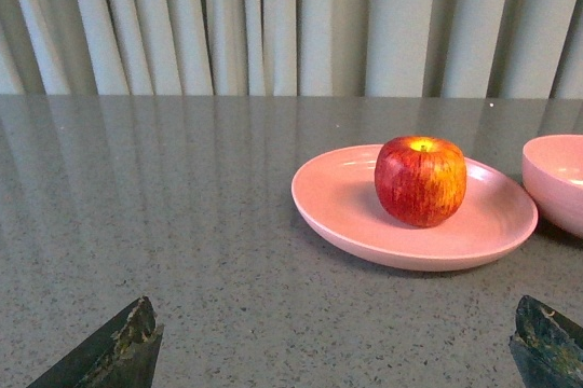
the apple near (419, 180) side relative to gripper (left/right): right
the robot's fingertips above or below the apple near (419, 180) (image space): below
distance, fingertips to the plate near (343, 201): 0.284 meters
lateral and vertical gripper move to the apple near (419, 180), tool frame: 0.086 meters right and 0.067 meters down
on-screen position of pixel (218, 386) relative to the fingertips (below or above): below
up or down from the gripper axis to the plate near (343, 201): down
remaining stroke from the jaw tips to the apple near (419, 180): 0.204 meters
